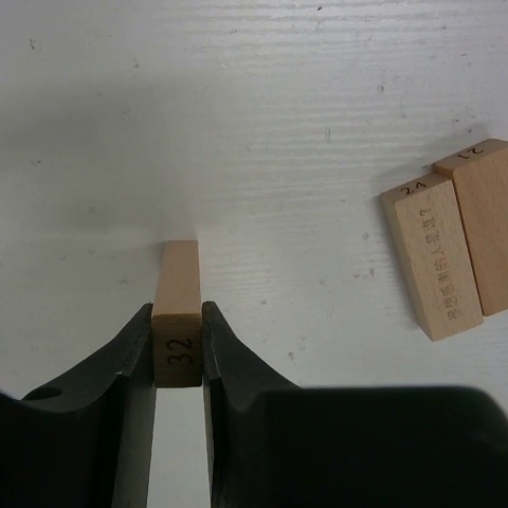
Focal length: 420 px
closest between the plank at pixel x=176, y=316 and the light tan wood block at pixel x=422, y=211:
the plank
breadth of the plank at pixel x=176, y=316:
0.014m
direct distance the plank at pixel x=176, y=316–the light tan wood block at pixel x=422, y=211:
0.113m
